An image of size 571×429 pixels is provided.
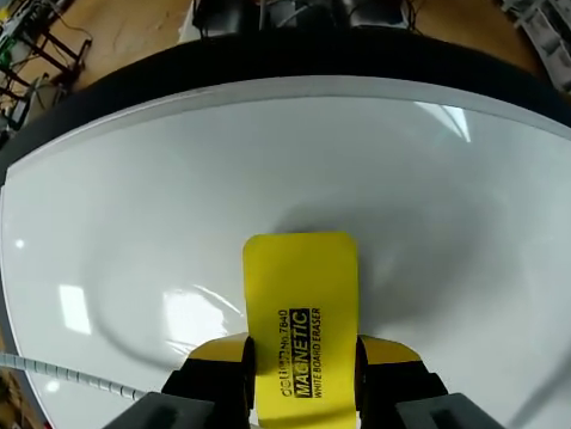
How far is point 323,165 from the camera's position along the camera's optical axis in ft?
0.442

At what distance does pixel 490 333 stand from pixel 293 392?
14.2 centimetres

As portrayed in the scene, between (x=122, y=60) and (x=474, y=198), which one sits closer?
(x=474, y=198)

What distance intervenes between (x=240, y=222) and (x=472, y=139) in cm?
15.8

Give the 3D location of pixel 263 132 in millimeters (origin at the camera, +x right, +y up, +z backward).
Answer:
(-13, 47, -139)

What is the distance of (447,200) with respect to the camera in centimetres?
12.7

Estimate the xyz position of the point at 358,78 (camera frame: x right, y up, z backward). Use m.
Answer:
(0.045, 0.087, -0.139)

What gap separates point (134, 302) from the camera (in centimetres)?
13.8

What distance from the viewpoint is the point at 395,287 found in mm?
126

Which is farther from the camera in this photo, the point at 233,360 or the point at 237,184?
the point at 237,184

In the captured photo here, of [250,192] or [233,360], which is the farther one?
[250,192]

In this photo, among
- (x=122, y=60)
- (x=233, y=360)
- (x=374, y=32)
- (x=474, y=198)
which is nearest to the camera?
(x=233, y=360)

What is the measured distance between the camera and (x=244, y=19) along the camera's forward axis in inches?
25.94

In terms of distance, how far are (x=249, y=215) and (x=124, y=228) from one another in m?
0.087

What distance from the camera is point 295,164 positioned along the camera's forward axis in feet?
0.447

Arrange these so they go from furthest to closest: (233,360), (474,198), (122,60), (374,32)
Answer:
(122,60) → (374,32) → (474,198) → (233,360)

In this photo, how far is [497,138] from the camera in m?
0.127

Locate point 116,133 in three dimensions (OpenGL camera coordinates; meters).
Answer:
(-0.126, 0.061, -0.149)

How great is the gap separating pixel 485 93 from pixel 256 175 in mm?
185

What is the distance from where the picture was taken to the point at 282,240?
0.096 metres

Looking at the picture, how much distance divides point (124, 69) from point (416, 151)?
0.786 ft

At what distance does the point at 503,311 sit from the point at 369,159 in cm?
14.4

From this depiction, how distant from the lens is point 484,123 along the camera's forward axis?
5.05 inches
